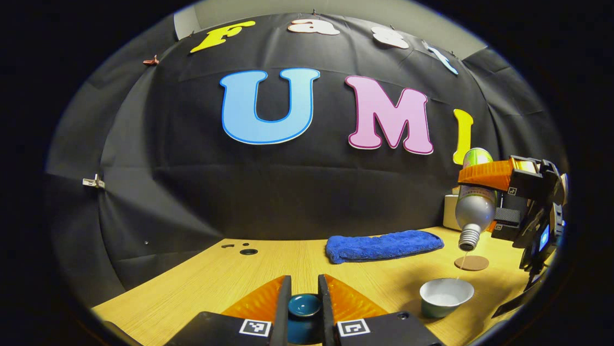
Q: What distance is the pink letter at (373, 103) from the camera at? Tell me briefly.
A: The distance between the lens and the pink letter at (373, 103) is 48.8 cm.
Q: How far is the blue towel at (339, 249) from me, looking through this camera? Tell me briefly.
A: From the lens, the blue towel at (339, 249) is about 44.4 cm away.
